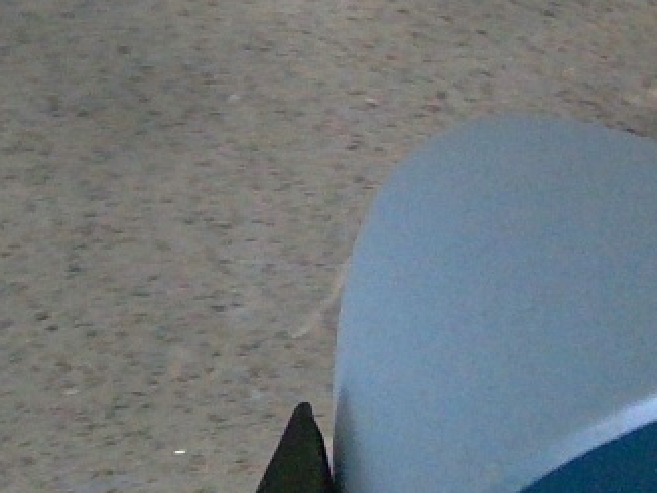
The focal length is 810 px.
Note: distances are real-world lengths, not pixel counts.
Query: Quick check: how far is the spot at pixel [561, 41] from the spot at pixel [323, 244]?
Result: About 0.112 m
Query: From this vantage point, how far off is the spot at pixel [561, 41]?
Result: About 0.296 m
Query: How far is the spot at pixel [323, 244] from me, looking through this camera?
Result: About 0.281 m
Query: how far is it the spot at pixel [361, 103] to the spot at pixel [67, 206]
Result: About 0.108 m
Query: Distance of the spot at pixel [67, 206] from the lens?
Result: About 0.266 m
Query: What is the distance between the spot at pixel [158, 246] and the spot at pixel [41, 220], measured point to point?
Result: About 0.040 m
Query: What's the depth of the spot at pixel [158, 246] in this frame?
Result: About 0.271 m
